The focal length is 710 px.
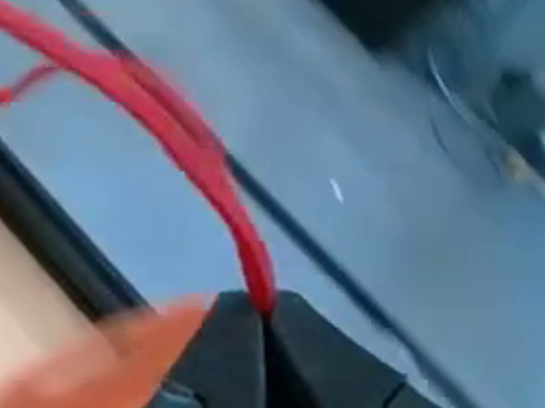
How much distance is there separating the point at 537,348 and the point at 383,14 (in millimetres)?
1320

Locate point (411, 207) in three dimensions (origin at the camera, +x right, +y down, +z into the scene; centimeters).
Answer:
(42.3, 1.1, 227.8)

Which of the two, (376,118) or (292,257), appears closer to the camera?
(292,257)

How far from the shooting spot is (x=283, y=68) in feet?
7.572

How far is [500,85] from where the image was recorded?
9.877 feet

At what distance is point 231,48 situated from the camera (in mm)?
2199

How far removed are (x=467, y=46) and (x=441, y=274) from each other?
122.2 cm

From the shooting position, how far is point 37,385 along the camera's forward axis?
25.2 centimetres

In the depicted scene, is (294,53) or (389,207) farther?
(294,53)

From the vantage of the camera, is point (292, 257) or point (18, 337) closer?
point (18, 337)

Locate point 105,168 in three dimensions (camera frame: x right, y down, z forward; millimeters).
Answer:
(-370, -79, 1523)

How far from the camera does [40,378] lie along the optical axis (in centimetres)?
25.3

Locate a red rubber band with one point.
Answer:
(77, 72)

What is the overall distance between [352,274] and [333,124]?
0.579m

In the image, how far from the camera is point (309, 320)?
0.095 meters

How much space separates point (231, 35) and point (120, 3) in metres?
0.397

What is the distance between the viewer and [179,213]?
1.577 metres

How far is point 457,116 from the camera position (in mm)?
2890
